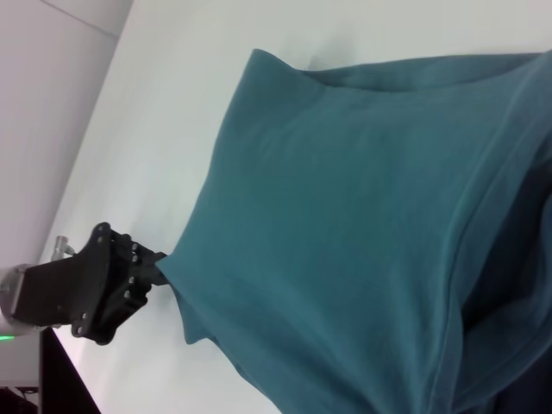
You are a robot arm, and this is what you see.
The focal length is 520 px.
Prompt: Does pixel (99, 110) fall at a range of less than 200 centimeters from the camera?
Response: yep

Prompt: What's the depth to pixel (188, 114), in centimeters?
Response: Roughly 53.4 centimeters from the viewpoint.

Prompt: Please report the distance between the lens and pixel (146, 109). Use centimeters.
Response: Maybe 62.2 centimeters.

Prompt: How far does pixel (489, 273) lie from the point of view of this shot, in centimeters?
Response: Roughly 22.4 centimeters.

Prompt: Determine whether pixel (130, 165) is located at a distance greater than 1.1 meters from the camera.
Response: nope

